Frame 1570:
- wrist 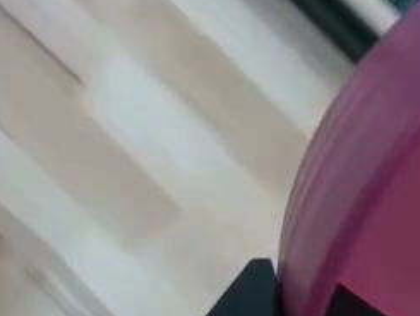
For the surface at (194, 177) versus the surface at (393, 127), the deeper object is the surface at (194, 177).
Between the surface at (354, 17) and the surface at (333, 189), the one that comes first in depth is the surface at (333, 189).
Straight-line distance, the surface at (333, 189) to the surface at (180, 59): 282 millimetres.
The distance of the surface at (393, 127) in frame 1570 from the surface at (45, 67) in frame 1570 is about 310 millimetres.
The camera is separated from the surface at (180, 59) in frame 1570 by 354 millimetres.
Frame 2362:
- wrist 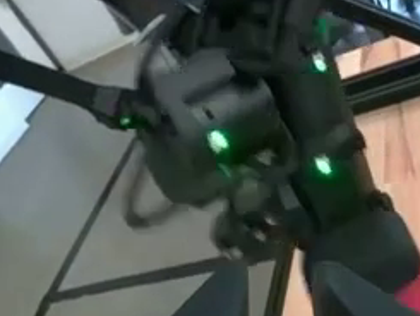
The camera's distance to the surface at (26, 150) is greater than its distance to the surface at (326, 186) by 3926 millimetres.
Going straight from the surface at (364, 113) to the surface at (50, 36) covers 4614 millimetres.
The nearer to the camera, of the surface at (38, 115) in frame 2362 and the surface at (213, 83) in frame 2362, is the surface at (213, 83) in frame 2362.
